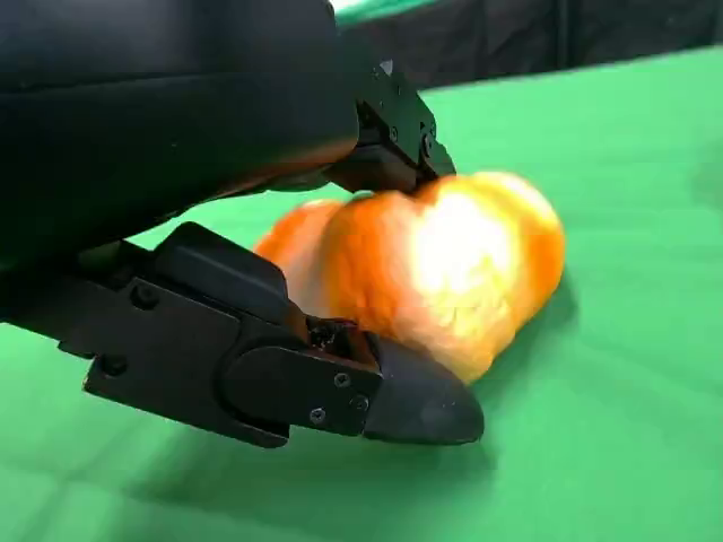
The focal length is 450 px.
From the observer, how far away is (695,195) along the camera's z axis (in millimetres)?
179

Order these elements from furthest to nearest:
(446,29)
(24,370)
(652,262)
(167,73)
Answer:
(446,29)
(24,370)
(652,262)
(167,73)

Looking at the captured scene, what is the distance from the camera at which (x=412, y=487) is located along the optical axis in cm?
10.2

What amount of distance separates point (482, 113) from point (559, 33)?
1.851 feet

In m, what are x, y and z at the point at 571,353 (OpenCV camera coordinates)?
(0.057, 0.023, 0.124)

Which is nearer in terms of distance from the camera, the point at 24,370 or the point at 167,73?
the point at 167,73

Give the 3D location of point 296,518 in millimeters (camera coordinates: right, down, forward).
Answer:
(-16, 57, 103)

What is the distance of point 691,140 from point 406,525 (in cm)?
24.1

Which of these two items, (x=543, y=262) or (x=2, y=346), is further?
(x=2, y=346)

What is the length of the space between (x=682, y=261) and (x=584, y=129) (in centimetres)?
16.5

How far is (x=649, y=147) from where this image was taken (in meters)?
0.233

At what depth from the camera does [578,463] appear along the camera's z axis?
9.7 cm

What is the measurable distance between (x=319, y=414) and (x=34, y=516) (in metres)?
0.099

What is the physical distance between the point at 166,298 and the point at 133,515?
76 millimetres

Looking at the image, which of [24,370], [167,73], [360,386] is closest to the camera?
[167,73]

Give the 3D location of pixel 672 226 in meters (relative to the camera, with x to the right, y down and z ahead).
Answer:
(0.114, -0.017, 0.164)

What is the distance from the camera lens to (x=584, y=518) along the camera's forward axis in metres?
0.087

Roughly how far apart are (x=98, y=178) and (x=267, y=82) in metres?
0.030

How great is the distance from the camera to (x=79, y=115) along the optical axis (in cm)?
5.4

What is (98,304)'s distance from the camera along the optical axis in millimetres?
71

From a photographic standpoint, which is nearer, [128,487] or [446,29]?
[128,487]

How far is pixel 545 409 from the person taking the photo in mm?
111

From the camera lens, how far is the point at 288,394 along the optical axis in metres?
0.083
